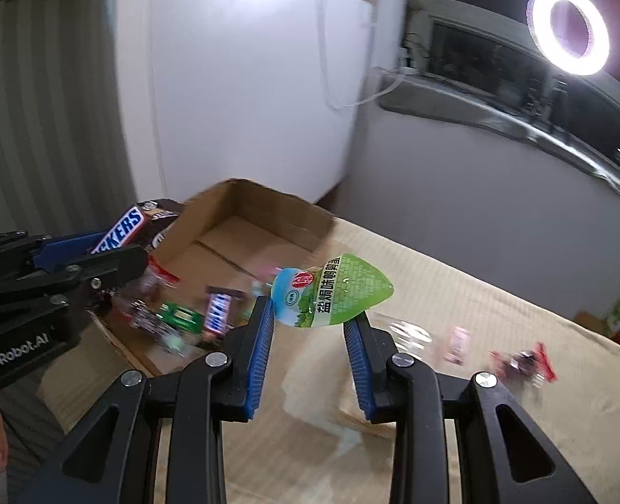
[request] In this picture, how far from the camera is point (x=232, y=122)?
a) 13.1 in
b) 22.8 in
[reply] a
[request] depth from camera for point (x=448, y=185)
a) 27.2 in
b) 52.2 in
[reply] a
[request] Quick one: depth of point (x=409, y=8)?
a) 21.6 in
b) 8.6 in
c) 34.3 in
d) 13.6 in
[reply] c
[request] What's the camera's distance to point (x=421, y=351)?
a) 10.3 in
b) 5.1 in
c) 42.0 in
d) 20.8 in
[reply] a
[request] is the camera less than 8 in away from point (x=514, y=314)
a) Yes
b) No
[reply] b
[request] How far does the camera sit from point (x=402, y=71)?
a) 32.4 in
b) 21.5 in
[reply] a
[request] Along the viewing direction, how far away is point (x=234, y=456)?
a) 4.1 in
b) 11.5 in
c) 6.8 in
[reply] c
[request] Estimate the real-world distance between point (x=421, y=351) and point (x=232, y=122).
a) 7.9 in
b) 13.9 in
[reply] b
